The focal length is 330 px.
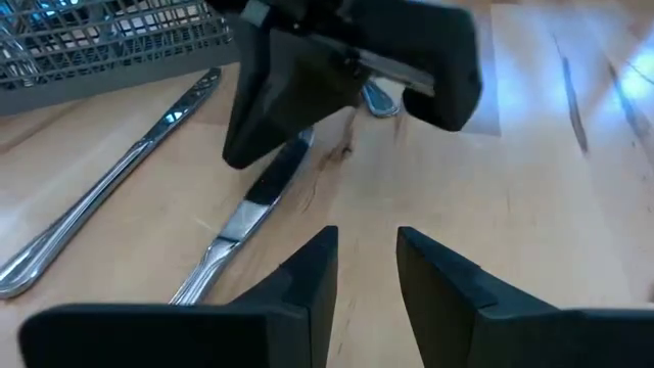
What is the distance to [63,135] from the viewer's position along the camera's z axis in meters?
0.26

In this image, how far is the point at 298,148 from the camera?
0.727 ft

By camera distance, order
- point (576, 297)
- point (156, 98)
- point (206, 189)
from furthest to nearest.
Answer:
point (156, 98), point (206, 189), point (576, 297)

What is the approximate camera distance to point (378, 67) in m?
0.16

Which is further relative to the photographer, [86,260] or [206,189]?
[206,189]

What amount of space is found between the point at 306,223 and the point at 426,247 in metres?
0.10

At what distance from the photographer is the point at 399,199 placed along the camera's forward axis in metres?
0.18

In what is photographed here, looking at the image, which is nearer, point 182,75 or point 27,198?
point 27,198

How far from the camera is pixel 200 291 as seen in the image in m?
0.15

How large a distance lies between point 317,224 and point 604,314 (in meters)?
0.14

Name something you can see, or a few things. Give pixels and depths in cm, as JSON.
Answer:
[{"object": "spoon bowl", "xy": [380, 99], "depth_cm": 25.3}, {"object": "knife", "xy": [245, 221], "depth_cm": 17.7}]

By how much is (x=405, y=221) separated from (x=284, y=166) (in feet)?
0.27

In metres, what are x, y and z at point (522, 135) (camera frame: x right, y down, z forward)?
(0.125, -0.033, 0.213)

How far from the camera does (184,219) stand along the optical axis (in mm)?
183

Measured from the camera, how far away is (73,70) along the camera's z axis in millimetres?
290

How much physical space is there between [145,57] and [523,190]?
1.078 ft

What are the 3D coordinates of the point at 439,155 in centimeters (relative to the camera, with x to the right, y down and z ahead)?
(6.8, -1.9, 20.5)

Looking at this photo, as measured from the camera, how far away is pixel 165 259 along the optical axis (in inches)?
6.48
